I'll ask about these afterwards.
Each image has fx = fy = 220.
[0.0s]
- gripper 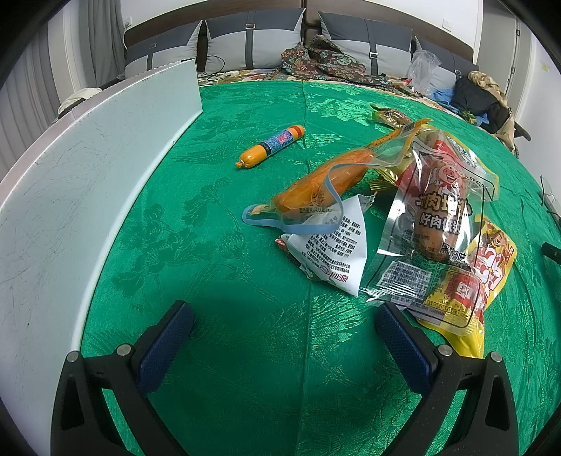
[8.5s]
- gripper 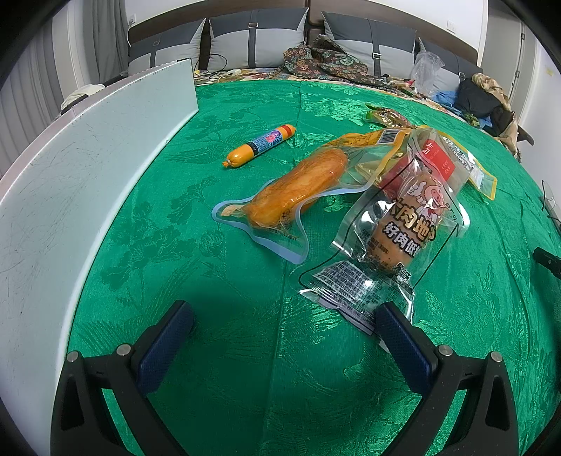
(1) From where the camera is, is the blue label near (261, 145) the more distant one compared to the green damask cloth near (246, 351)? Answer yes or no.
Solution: Yes.
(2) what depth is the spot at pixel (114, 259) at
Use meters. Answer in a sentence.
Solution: I'd estimate 0.129 m.
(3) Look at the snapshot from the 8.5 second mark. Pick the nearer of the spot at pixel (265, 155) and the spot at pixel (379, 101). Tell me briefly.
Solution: Should be the spot at pixel (265, 155).
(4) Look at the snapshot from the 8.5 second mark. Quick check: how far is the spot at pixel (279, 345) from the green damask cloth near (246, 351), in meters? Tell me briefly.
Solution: Around 0.018 m.
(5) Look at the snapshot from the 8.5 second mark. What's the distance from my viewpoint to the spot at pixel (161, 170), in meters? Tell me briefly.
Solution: About 0.192 m.
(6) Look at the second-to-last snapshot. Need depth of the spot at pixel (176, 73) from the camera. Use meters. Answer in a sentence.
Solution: It's 0.186 m away.
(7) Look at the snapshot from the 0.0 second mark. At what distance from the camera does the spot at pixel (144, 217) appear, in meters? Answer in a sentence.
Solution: It's roughly 0.155 m from the lens.
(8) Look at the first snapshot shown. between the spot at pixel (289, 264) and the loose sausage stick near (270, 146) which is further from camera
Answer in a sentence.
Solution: The loose sausage stick near (270, 146) is the farther one.
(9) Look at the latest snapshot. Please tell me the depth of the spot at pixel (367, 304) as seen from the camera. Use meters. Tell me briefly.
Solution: 0.112 m from the camera.
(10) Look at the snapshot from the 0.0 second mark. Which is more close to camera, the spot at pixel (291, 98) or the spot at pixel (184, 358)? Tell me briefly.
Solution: The spot at pixel (184, 358), it seems.
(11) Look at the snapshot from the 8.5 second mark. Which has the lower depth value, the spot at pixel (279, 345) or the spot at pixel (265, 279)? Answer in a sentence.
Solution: That would be the spot at pixel (279, 345).
